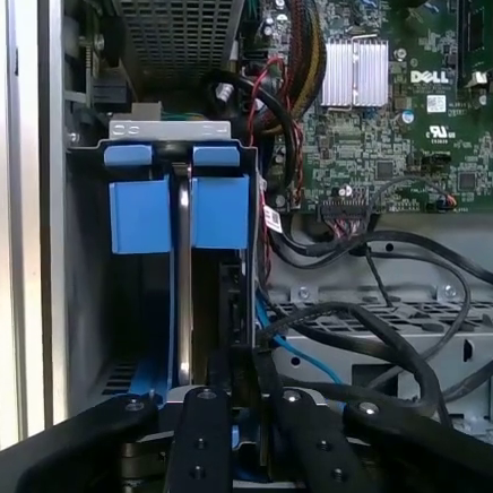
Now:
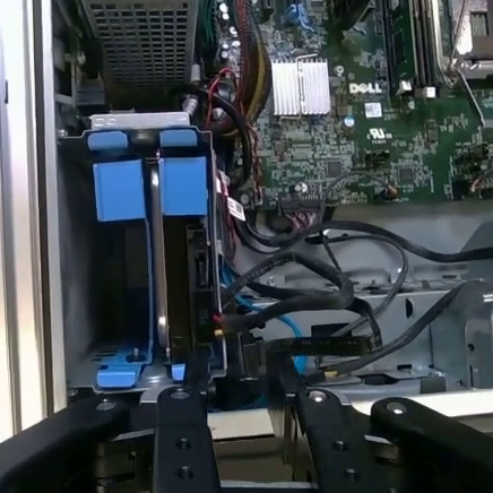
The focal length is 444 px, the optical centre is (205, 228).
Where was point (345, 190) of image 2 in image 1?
[395, 196]
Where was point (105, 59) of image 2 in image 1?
[129, 39]
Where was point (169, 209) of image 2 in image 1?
[200, 241]
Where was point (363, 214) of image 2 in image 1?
[413, 222]
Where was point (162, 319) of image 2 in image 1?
[184, 365]
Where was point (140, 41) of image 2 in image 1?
[172, 20]
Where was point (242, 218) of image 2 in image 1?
[279, 229]
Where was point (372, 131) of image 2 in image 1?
[433, 129]
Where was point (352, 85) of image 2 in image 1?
[414, 73]
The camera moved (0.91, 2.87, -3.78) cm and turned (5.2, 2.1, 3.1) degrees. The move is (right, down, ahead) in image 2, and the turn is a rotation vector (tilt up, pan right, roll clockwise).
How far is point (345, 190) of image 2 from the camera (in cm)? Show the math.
Same point in image 1: (395, 196)
Lens distortion: small
Corrected for the turn = (395, 196) rotated by (-5.2, -2.1, -3.1) degrees = (375, 227)
Shift in y = 227 - 190 = 37 px
Pixels from centre = 227 - 228 = -1 px
Depth = (focal length × move down - pixels from centre × move ahead) / shift = (444 × 2.87 - (-1) × (-3.78)) / 37 = (1274.28 - 3.78) / 37 = 1270.5 / 37 = 34.3 cm
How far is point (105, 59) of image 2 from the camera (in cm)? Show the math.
Same point in image 1: (129, 39)
Lens distortion: small
Corrected for the turn = (129, 39) rotated by (-5.2, -2.1, -3.1) degrees = (106, 88)
Shift in y = 88 - 59 = 29 px
Pixels from centre = 88 - 228 = -140 px
Depth = (focal length × move down - pixels from centre × move ahead) / shift = (444 × 2.87 - (-140) × (-3.78)) / 29 = (1274.28 - 529.2) / 29 = 745.08 / 29 = 25.7 cm
